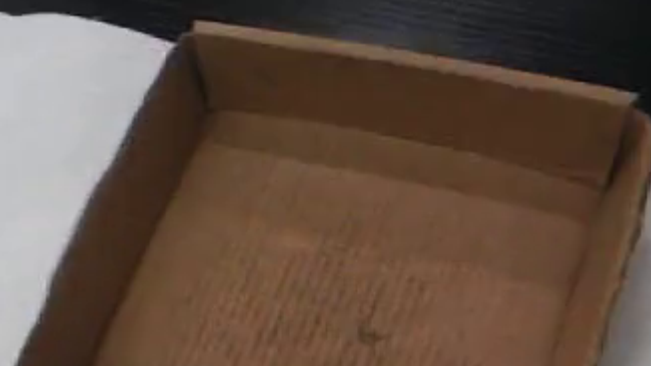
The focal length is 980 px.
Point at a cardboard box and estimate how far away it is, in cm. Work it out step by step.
Pixel: (370, 241)
Endpoints: (106, 175), (596, 358)
Size in pixels = √((596 - 106)² + (358 - 175)²) = 523 px
True size ≈ 16.6 cm
Depth = focal length · true size / size in pixels = 980 · 16.6 / 523 = 31.1 cm
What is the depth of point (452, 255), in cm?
33.3
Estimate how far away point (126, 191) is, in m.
0.346
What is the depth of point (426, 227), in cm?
34.0
